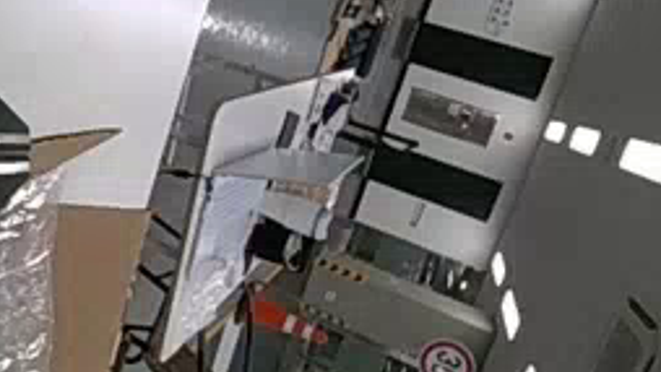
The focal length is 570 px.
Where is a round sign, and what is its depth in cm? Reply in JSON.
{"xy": [448, 368], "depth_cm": 464.6}
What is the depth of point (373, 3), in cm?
518.4
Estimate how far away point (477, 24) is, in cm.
958.1
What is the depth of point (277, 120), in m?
1.397
